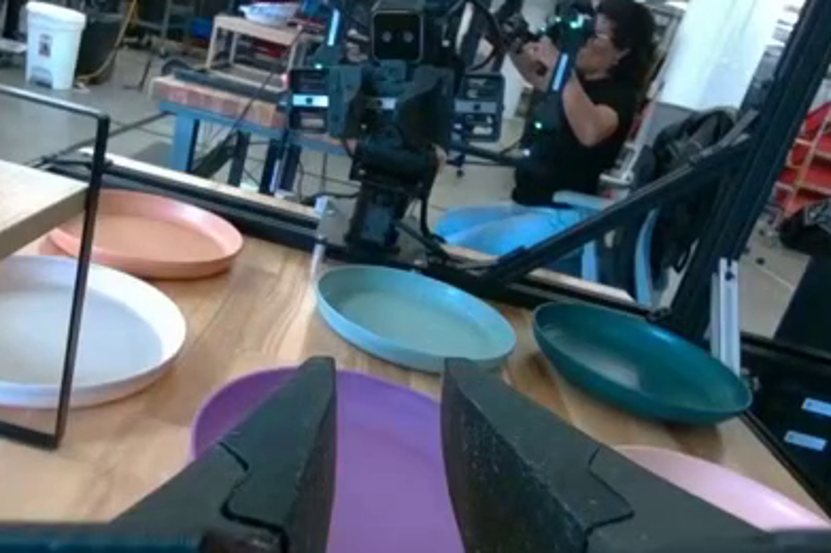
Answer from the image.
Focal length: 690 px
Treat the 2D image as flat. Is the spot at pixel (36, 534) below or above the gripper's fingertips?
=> below
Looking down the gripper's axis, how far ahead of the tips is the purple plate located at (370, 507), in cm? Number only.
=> 21.5
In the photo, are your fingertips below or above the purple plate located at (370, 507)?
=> above
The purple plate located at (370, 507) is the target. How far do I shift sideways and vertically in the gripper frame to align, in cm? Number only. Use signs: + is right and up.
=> (0.9, -19.6)
